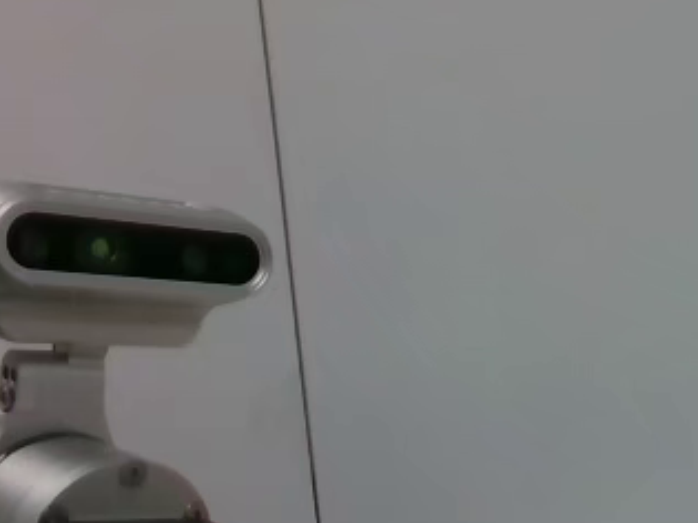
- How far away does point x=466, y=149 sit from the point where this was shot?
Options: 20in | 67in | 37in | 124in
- 37in
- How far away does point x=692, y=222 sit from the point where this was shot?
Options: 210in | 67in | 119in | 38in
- 38in
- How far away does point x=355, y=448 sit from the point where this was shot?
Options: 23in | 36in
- 36in
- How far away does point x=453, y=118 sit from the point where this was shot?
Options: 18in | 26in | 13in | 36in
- 36in
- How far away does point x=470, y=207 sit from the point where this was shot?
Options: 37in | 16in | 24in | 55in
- 37in
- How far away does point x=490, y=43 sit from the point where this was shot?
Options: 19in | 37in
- 37in
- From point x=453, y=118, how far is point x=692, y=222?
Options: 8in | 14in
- 8in
